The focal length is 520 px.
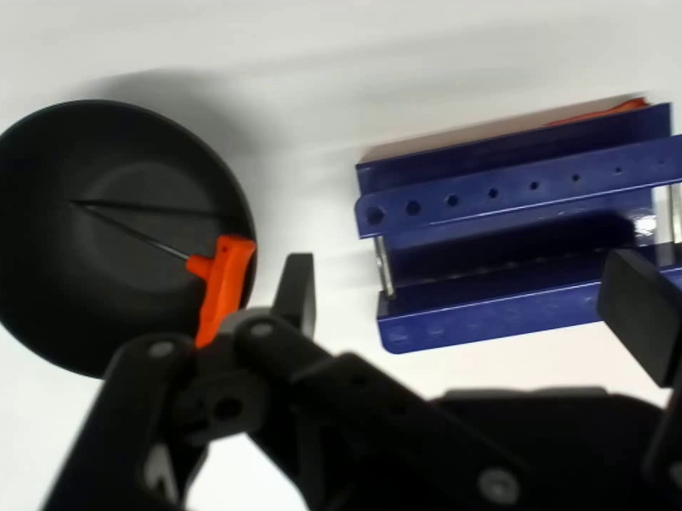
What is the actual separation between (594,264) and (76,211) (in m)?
0.386

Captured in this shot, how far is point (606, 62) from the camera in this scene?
13.75 inches

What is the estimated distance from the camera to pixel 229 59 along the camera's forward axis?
387 millimetres

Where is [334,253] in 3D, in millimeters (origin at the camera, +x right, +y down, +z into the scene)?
(-5, -1, 405)

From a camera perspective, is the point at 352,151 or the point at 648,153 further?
the point at 352,151

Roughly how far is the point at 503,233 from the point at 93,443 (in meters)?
0.335

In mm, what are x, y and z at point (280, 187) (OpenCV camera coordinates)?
(-46, -52, 401)

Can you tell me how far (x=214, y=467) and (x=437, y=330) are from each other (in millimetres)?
238

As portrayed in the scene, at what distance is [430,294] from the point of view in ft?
1.228

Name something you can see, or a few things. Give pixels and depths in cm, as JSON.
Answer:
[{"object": "handle", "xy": [225, 280], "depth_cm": 35.6}, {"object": "bowl", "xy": [29, 233], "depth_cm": 39.3}]

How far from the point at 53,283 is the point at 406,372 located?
277mm

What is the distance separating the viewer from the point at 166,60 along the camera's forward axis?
39.4 centimetres

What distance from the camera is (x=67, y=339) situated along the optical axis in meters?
0.402

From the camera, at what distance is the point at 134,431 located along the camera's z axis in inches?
3.30

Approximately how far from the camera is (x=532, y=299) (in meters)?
0.345

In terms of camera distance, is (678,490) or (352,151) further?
(352,151)

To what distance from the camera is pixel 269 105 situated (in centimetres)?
39.0
